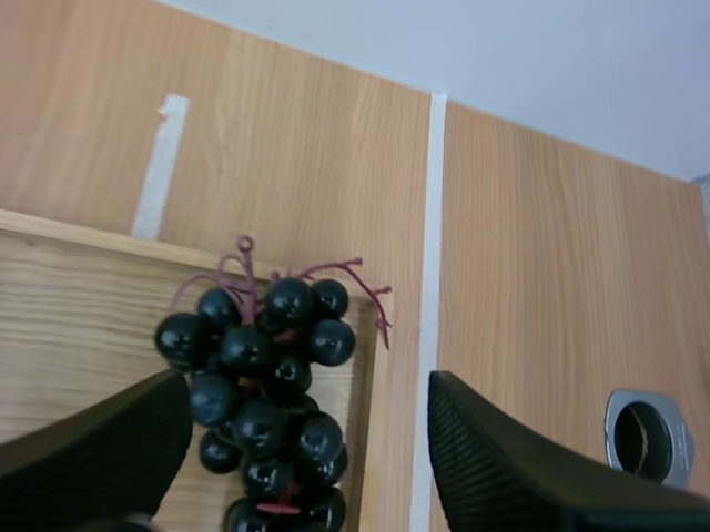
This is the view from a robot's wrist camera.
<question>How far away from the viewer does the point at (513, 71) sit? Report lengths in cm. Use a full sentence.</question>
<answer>From the lens, the point at (513, 71) is about 28 centimetres away.</answer>
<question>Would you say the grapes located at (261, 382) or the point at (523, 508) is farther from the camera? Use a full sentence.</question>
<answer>Checking the grapes located at (261, 382) against the point at (523, 508), the farther from the camera turns out to be the grapes located at (261, 382).</answer>
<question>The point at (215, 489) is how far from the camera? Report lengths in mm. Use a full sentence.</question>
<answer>The point at (215, 489) appears at a camera distance of 197 millimetres.</answer>
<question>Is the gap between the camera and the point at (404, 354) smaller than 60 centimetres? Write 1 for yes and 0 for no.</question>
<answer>1</answer>
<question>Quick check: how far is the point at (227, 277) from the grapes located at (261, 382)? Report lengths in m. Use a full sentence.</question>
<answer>distance from the point at (227, 277) to the grapes located at (261, 382) is roughly 0.06 metres</answer>
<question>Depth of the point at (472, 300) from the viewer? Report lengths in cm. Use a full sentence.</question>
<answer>The point at (472, 300) lies at roughly 28 centimetres from the camera.</answer>
